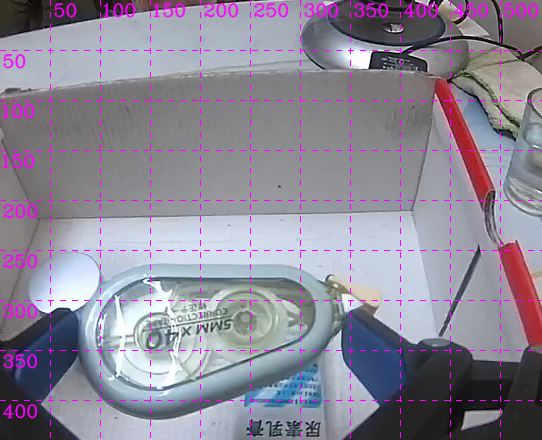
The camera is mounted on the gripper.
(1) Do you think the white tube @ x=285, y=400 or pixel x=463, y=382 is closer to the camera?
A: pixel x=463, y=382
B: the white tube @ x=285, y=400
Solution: A
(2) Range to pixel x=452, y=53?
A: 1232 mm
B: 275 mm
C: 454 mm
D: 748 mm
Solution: C
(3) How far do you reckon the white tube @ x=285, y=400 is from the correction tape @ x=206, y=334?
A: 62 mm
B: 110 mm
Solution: B
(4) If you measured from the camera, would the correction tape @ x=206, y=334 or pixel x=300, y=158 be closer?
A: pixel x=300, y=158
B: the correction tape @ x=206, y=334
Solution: B
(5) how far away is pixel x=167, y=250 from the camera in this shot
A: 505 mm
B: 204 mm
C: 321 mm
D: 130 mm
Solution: C
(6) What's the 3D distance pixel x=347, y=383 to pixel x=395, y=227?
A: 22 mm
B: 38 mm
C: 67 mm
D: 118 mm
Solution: D
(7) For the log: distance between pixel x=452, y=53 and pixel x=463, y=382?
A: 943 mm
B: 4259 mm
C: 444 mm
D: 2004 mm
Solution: C
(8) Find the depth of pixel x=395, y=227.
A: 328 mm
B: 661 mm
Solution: A
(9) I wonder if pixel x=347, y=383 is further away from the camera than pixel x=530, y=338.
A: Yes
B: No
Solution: A
